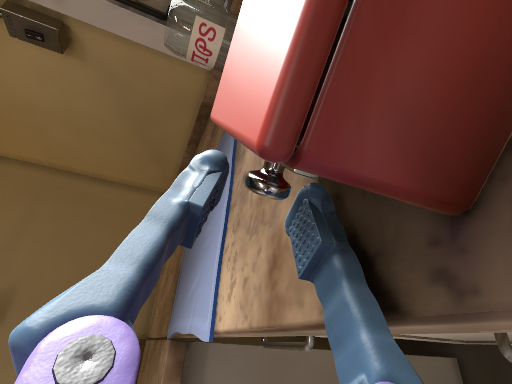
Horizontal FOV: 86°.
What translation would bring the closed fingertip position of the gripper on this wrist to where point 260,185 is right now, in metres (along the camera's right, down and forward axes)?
(0.001, -0.004, -0.018)

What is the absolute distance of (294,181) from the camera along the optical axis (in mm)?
199

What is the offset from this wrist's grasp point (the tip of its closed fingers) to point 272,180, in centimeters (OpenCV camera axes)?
(0.6, -0.6, -1.7)

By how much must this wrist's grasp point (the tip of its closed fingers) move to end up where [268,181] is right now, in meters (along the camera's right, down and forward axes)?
(0.004, -0.005, -0.018)

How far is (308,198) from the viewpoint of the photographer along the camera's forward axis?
12.4 centimetres

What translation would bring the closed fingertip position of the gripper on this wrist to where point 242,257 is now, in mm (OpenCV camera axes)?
(-14, 62, 127)

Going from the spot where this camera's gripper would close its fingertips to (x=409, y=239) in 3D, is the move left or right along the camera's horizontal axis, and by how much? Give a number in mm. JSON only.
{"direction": "right", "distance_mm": 54}

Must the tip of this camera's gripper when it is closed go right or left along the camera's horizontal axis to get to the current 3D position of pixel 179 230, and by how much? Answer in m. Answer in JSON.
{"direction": "left", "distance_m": 0.027}

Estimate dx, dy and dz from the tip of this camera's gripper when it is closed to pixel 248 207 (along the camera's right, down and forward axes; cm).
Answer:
(-0.9, 1.5, 14.7)

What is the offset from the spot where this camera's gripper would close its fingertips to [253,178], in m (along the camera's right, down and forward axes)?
(-0.002, -0.007, -0.016)

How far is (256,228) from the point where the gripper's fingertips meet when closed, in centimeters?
11.6

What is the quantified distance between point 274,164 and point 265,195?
0.047 feet

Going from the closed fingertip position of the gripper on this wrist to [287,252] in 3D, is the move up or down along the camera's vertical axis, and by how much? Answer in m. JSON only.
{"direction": "down", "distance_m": 0.039}

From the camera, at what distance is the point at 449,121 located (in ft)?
0.229

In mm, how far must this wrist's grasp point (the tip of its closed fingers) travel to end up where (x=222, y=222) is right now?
220

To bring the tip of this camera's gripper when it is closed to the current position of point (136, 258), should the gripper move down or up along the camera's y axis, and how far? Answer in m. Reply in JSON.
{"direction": "down", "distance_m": 0.016}

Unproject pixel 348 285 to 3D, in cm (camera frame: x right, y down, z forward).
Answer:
(3.0, 3.1, 9.1)

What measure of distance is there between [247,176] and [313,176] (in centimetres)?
3.6

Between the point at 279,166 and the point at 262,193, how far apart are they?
14mm

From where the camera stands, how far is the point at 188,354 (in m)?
0.601
